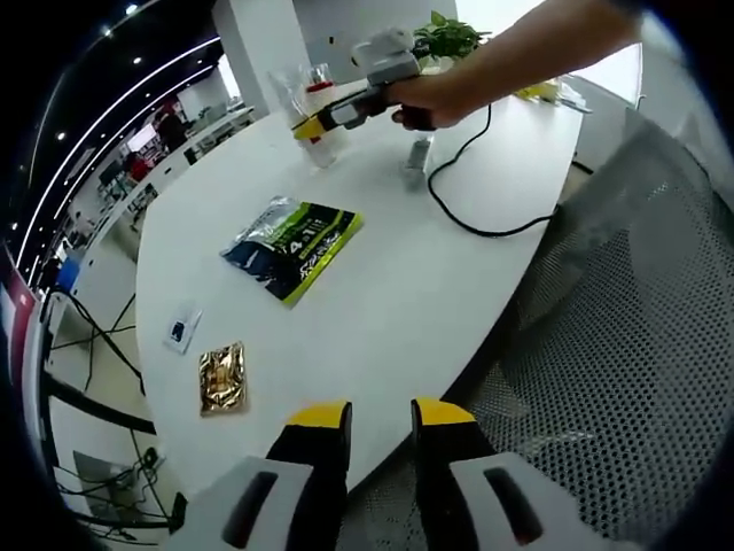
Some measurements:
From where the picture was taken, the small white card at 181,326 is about 22 cm away.
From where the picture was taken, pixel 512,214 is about 22 cm away.
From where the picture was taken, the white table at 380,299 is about 19 cm away.
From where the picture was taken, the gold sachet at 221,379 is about 17 cm away.
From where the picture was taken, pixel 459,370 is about 15 cm away.
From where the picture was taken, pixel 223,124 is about 155 cm away.
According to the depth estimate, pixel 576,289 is 15 cm from the camera.
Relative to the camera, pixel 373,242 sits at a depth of 23 cm.
